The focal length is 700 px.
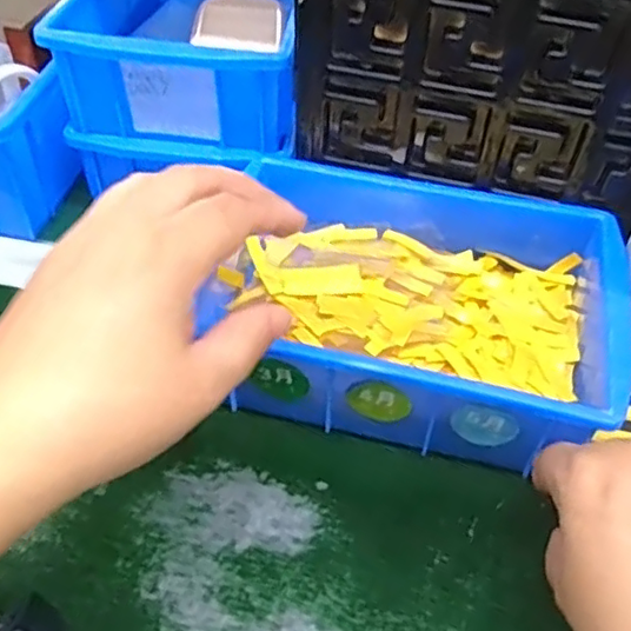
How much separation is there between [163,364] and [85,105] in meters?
0.239

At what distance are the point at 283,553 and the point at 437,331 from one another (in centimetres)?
12.7

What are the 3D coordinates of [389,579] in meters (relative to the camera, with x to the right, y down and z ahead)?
(0.031, 0.111, 0.292)

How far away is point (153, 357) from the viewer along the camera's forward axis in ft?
0.673

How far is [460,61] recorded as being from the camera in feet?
1.056

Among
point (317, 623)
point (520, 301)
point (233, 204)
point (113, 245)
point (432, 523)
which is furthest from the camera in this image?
point (520, 301)

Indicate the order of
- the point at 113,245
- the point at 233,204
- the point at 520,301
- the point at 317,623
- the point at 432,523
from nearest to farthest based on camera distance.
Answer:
the point at 113,245, the point at 233,204, the point at 317,623, the point at 432,523, the point at 520,301

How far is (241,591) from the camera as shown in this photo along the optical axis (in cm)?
28.7

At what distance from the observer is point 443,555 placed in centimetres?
30.1

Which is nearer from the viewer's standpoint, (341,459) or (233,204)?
(233,204)

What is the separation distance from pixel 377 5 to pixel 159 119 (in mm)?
143

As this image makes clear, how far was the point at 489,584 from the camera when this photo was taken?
0.293 metres

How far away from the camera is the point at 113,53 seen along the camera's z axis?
0.362m

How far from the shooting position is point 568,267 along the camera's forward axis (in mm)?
379

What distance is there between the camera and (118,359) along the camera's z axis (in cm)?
20.0

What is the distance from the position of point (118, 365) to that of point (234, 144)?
0.737ft

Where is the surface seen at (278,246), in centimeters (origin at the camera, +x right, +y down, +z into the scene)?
(-2.1, -3.9, 39.9)

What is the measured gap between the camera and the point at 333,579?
0.292 m

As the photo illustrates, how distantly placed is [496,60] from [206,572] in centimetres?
26.0

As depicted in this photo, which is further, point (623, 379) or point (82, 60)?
point (82, 60)

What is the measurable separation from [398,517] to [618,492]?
11.1cm

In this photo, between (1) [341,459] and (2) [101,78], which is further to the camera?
(2) [101,78]

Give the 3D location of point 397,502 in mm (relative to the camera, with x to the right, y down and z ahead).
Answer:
(38, 86, 320)
